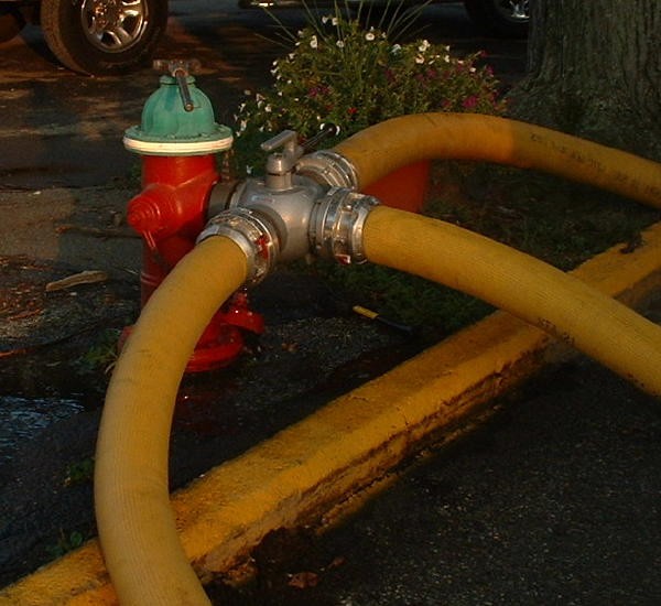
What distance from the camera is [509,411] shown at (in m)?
3.48

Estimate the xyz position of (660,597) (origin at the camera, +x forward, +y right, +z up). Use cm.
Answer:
(264, 72, -64)

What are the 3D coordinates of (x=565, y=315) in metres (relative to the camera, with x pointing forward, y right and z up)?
(2.89, 0.56, -0.03)

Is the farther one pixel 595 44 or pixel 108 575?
pixel 595 44

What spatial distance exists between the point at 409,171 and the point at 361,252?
152cm

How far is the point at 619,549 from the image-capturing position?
2822mm

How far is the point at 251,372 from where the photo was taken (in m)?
3.50

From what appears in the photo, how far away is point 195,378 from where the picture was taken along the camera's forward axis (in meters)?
3.41

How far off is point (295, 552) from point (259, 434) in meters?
0.48

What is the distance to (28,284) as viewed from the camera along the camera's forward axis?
412 centimetres

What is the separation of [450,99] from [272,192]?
82.3 inches

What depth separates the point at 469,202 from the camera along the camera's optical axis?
16.4 ft

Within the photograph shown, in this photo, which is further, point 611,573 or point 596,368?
point 596,368

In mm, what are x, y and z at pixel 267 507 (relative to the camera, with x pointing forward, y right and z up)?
(2727, -142, -458)

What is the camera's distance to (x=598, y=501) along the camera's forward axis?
3.02 m

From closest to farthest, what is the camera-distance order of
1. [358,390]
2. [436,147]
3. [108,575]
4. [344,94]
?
1. [108,575]
2. [358,390]
3. [436,147]
4. [344,94]

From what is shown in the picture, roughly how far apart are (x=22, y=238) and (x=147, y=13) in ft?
14.1

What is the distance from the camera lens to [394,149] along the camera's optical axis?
144 inches

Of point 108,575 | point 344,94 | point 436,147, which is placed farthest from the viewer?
point 344,94

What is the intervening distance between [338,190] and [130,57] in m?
5.87

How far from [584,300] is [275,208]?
797 millimetres

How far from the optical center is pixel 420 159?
3.85 metres
